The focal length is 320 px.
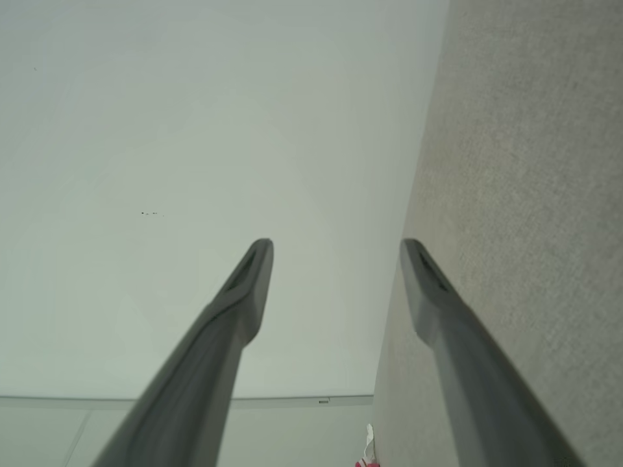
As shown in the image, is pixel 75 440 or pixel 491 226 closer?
pixel 491 226

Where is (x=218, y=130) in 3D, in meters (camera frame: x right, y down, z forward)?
(-0.175, -0.195, 0.600)

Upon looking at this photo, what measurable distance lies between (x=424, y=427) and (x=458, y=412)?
346 mm

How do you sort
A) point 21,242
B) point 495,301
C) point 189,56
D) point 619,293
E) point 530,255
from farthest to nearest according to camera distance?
point 21,242 > point 189,56 > point 495,301 > point 530,255 > point 619,293

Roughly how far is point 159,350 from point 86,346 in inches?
8.57

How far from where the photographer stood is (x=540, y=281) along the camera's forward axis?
16.8 centimetres

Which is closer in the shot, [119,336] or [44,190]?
[44,190]

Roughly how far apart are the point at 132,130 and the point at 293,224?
36.0 cm

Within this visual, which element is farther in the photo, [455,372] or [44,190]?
[44,190]

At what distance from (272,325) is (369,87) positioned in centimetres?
67.8

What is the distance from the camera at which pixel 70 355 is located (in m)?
0.997

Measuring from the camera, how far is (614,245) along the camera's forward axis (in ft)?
0.413

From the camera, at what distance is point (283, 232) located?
2.400ft

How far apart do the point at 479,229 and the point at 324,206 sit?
474 mm

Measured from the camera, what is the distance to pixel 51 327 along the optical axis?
3.030ft

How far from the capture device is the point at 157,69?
0.543 meters

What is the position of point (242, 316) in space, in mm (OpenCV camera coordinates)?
(-18, 22, 84)

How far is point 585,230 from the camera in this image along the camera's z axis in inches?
5.51

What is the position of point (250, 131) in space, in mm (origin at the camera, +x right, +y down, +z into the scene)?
(-114, -193, 600)

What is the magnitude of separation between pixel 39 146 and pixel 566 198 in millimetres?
821

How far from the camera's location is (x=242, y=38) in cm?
51.3

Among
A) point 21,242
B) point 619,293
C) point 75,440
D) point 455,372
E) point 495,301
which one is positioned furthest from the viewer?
point 75,440

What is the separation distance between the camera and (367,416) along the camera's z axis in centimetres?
107.6
